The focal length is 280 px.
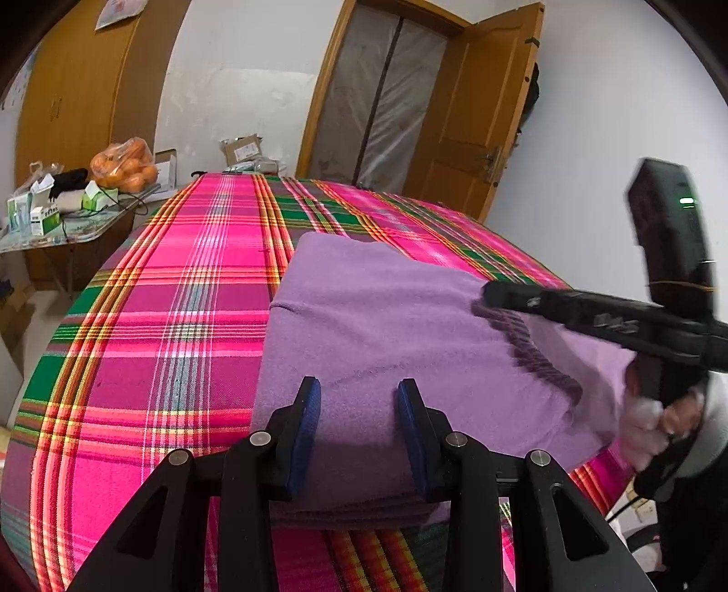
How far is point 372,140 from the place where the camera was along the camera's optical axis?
177.0 cm

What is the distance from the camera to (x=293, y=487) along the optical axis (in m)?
0.067

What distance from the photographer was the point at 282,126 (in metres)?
1.336

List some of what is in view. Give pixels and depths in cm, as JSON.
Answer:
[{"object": "open wooden door", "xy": [473, 113], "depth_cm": 114.2}, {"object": "purple knit garment", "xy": [386, 319], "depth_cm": 17.3}]

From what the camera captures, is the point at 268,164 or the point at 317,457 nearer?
the point at 317,457

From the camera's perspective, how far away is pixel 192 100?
3.441 ft

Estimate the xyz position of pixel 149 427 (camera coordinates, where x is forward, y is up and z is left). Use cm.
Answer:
(9.3, -5.2, 9.7)

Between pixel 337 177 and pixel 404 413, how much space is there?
2.064m

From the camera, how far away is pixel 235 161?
4.123ft

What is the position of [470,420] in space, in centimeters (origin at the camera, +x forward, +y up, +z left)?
(12.7, -5.4, -5.4)

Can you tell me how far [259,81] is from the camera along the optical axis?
3.661 ft

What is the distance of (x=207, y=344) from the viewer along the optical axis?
5.69 inches

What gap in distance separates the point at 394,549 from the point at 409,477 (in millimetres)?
33

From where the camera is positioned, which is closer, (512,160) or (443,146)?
(512,160)

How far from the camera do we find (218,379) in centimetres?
12.9

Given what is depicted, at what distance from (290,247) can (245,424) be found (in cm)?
20.1

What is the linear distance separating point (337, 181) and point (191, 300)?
1974mm

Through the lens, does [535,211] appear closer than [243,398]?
No
